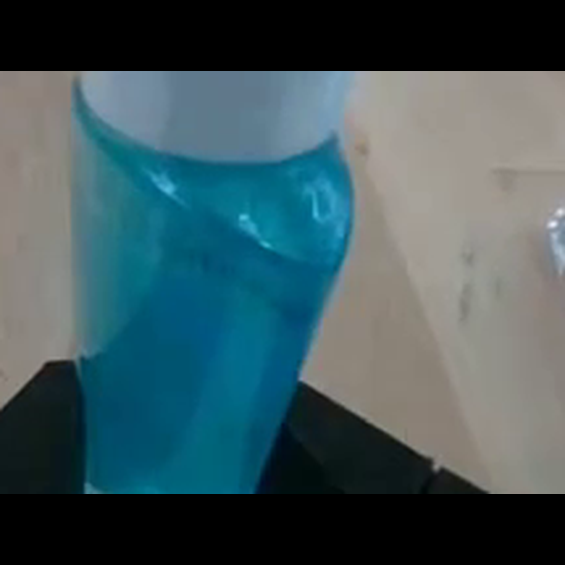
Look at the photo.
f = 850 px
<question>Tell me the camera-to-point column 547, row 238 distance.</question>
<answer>12.1 inches</answer>
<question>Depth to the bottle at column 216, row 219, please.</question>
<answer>2.7 inches</answer>
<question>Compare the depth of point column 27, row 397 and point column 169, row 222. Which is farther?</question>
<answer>Point column 27, row 397</answer>
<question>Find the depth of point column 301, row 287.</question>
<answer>2.9 inches</answer>
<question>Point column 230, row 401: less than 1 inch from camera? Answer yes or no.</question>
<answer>No</answer>
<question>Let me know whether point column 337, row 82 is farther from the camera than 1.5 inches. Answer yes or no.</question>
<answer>Yes</answer>
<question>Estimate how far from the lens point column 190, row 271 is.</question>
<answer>2.8 inches</answer>
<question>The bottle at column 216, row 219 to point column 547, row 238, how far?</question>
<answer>10.1 inches</answer>
